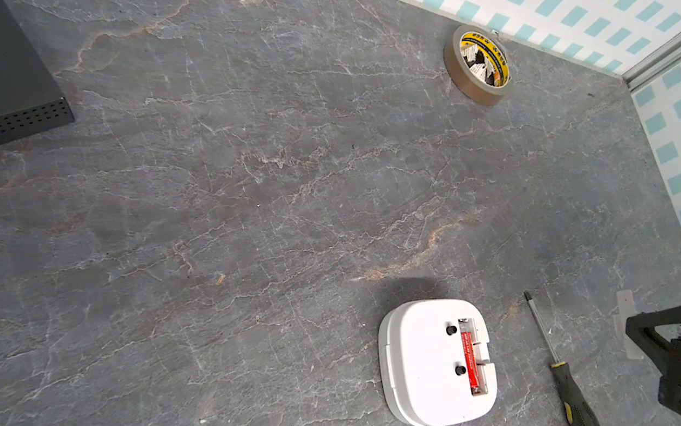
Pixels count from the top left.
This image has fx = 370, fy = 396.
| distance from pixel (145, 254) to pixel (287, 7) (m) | 0.281 |
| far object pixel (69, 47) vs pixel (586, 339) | pixel (586, 339) |
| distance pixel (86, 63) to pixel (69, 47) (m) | 0.015 |
